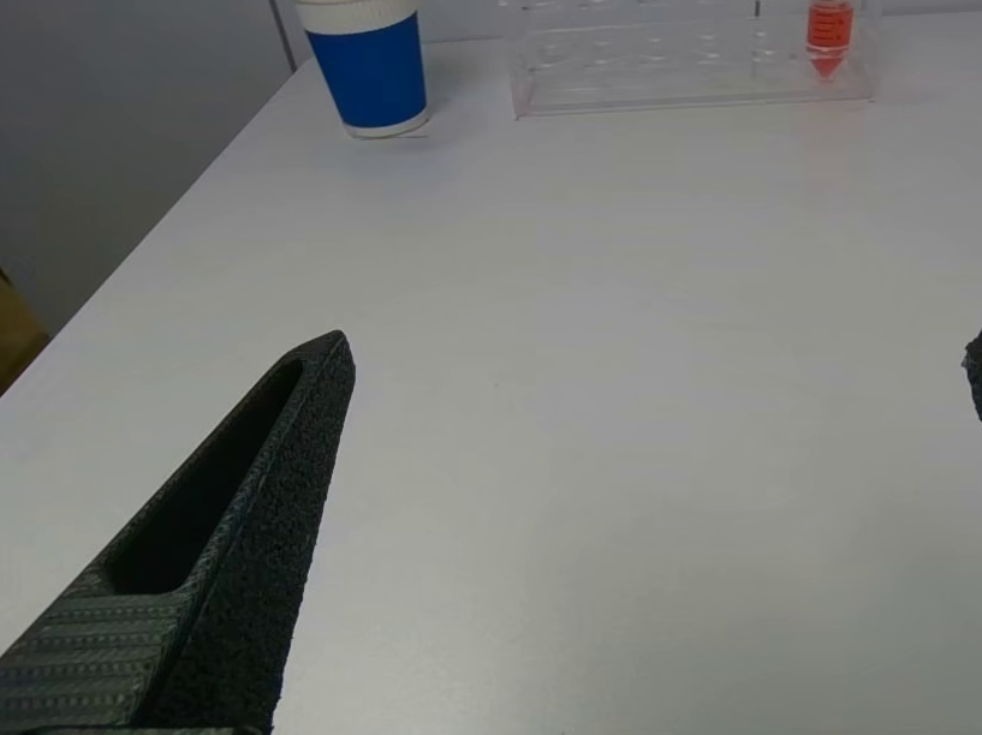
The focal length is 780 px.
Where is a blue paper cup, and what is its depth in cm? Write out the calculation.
Pixel: (358, 24)
Endpoints: (316, 57), (420, 46)
Size in the image = sqrt((420 - 316)**2 + (57 - 46)**2) = 105 px
Physical size ~ 6.5 cm
Depth = focal length * physical size / size in the image = 780 * 6.5 / 105 = 48.3 cm
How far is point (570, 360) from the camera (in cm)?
32.7
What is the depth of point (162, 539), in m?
0.080
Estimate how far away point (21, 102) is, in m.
0.773
